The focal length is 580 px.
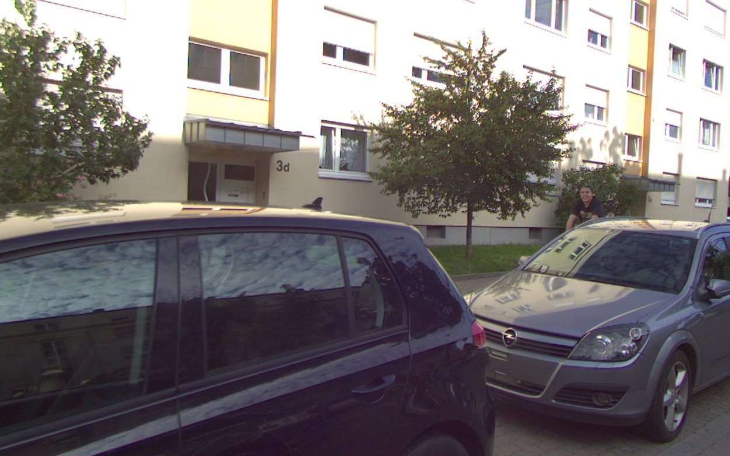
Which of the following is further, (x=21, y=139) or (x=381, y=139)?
(x=381, y=139)

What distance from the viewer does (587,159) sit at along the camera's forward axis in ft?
72.6

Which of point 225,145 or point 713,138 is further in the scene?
point 713,138

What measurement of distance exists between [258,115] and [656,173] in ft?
62.2

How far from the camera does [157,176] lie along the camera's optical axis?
12.0m

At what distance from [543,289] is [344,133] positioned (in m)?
11.5

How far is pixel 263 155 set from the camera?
45.5 ft

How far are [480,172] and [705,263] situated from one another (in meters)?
8.29

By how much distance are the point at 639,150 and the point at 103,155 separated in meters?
22.9

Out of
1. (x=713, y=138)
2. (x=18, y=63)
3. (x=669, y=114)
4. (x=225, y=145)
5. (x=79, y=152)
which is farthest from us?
(x=713, y=138)

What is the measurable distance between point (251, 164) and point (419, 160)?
4122 mm

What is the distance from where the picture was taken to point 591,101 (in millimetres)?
22755

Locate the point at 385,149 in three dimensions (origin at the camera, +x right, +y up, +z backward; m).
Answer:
(0.48, 1.80, -13.77)

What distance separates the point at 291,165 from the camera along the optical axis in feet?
45.9

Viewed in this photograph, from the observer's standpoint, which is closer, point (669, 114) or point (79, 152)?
point (79, 152)

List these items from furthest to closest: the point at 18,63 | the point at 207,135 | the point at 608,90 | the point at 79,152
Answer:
the point at 608,90 → the point at 207,135 → the point at 79,152 → the point at 18,63

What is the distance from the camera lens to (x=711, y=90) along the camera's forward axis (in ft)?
92.2

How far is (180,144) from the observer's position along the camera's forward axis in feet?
40.2

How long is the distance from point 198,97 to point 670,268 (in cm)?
1032

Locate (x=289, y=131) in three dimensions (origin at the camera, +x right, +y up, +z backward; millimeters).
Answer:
(-1623, 1999, -12472)

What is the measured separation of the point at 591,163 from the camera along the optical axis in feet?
73.0

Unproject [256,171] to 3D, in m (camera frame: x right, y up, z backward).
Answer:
(-2.66, 1.32, -14.07)

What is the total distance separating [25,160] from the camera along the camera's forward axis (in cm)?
859
